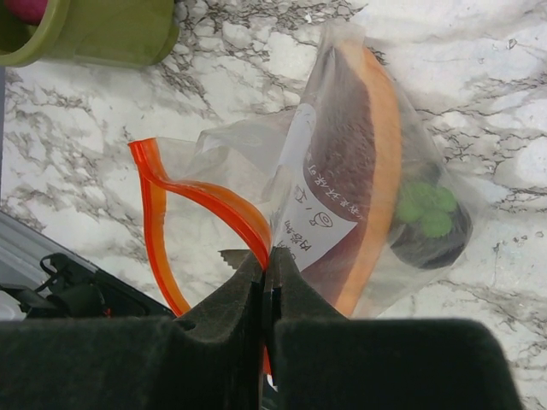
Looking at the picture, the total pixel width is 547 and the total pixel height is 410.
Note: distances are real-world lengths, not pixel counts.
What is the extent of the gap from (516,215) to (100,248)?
0.533 meters

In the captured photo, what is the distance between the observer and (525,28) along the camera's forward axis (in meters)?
0.295

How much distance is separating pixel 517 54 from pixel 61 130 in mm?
569

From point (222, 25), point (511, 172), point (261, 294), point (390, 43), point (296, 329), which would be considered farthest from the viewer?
point (222, 25)

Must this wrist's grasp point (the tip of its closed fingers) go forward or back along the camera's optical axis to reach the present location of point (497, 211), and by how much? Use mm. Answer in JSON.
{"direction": "forward", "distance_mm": 178}

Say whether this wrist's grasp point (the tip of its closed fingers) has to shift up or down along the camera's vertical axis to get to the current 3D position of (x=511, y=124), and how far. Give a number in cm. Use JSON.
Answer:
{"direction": "up", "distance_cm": 8.9}

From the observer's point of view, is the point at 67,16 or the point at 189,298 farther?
the point at 189,298

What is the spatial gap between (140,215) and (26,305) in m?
0.168

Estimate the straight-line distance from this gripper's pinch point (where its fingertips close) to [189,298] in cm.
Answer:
38.4

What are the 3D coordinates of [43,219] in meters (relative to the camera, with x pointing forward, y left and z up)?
(0.602, 0.368, -0.024)

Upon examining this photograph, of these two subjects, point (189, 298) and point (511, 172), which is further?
point (189, 298)

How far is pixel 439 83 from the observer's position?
12.95 inches

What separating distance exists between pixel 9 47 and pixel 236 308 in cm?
53.2

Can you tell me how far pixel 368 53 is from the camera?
0.348 meters

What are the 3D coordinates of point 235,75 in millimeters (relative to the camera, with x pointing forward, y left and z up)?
(413, 42, 143)

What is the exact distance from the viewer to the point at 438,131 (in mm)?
336

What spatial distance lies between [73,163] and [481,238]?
21.19 inches

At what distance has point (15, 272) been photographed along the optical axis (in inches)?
25.98

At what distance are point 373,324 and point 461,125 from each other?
1.132 ft

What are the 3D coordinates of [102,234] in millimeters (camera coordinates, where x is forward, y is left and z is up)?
(551, 251, -44)

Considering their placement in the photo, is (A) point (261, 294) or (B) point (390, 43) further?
(B) point (390, 43)

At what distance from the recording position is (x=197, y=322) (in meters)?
0.075

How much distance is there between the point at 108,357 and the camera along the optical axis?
3.2cm

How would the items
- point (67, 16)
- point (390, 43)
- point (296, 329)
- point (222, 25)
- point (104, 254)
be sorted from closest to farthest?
point (296, 329) < point (67, 16) < point (390, 43) < point (222, 25) < point (104, 254)

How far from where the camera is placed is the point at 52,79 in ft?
1.755

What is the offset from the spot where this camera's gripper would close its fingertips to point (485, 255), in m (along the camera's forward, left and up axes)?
(0.188, -0.200, -0.028)

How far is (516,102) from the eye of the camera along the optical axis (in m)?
0.306
